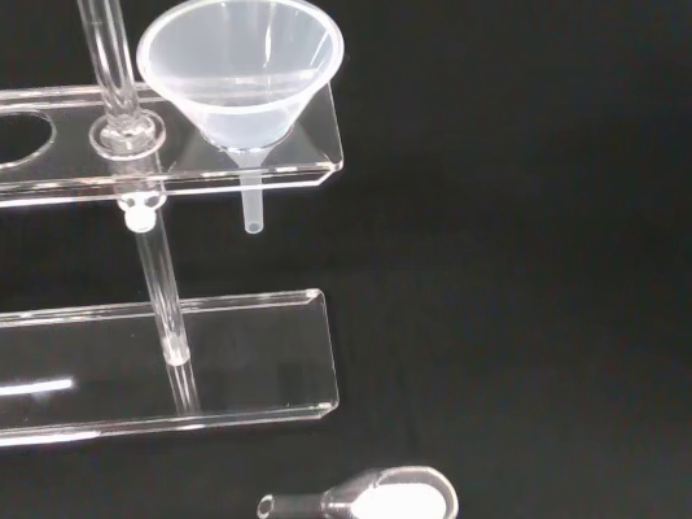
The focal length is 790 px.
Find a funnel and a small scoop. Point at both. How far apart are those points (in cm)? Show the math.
Funnel: pixel (241, 70), depth ≈ 37.6 cm
Small scoop: pixel (362, 505), depth ≈ 43.2 cm
Gap in the image plane ≈ 23.1 cm
Depth gap = 43.2 - 37.6 = 5.6 cm
Straight-line distance = √(gap in the image plane² + depth gap²) = √(23.1² + 5.6²) = 23.8 cm
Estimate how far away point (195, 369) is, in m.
0.50
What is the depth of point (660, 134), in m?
0.65
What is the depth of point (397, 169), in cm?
63.4
